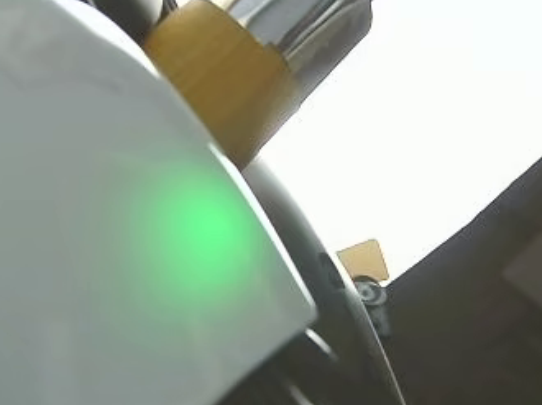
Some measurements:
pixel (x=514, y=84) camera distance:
54.2 cm
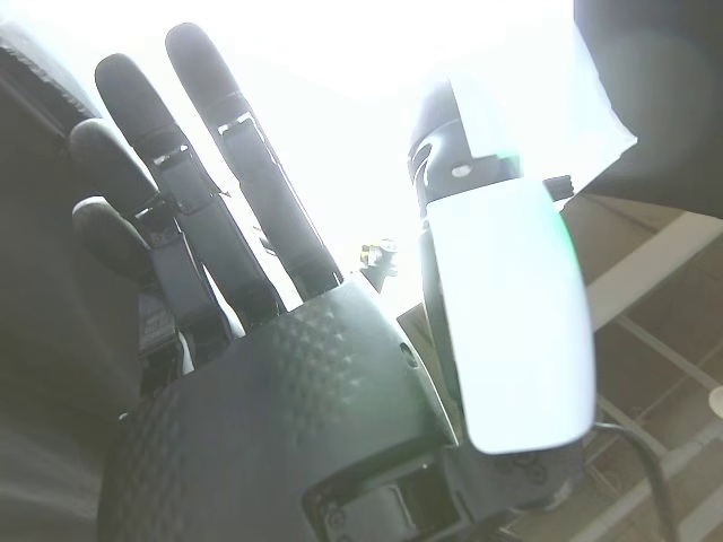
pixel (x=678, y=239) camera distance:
177.2 cm
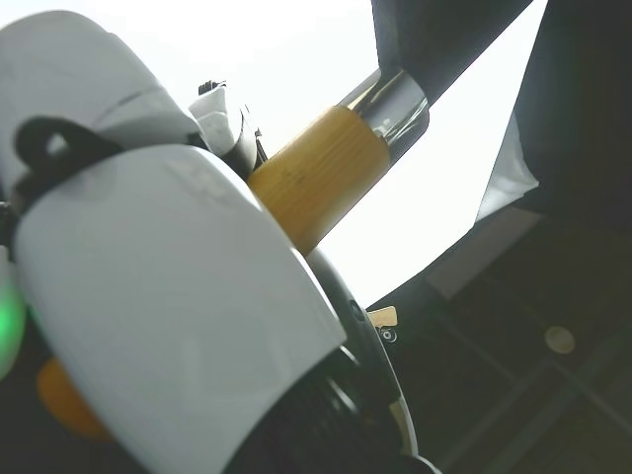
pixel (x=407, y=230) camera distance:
58.5 cm
